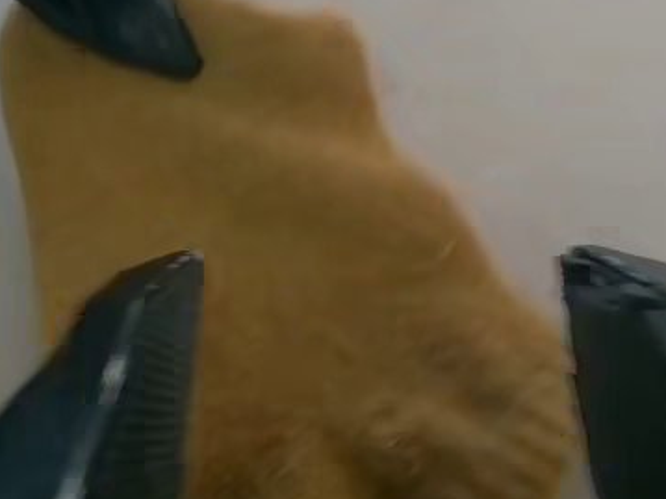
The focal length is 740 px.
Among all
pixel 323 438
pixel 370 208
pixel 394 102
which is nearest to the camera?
pixel 323 438

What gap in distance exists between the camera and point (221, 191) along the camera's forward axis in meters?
0.14

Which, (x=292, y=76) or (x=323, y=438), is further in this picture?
(x=292, y=76)

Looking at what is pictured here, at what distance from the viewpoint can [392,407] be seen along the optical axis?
10.7cm

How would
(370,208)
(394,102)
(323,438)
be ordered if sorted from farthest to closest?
(394,102) > (370,208) > (323,438)

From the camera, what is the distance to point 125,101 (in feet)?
0.47

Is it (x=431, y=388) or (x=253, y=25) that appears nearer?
(x=431, y=388)

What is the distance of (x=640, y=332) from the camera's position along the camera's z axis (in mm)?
76

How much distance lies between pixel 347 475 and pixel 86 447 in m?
0.05

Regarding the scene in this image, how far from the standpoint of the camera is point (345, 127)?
0.475 feet

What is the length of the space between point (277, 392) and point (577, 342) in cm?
4.3

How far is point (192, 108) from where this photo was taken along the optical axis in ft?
0.47

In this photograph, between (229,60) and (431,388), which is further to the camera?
(229,60)

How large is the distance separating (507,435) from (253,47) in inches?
3.54

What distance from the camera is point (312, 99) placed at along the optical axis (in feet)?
0.48

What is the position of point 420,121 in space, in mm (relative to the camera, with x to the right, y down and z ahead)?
(20, -29, 166)

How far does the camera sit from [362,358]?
0.11 m

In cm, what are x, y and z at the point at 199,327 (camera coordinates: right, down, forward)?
(-1.8, 1.0, 9.7)

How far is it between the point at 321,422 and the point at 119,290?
3.7cm

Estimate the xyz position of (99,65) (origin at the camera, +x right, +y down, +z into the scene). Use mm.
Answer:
(-48, -37, 145)

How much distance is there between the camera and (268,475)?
100 mm

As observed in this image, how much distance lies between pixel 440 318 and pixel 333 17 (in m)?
0.07
